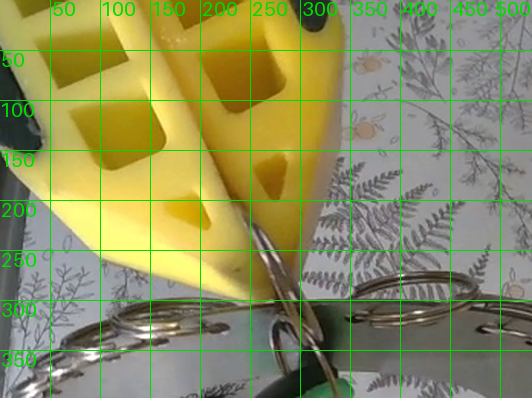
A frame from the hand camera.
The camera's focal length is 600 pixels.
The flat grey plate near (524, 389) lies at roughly 0.109 m from the camera.
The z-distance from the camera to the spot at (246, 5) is 0.086 m.
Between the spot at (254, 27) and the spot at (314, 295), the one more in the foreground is the spot at (254, 27).
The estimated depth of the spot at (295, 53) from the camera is 0.085 m.
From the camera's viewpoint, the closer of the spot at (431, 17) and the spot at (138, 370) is the spot at (138, 370).
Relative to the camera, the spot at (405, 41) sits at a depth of 0.392 m.
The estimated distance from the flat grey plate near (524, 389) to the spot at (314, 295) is 0.178 m.
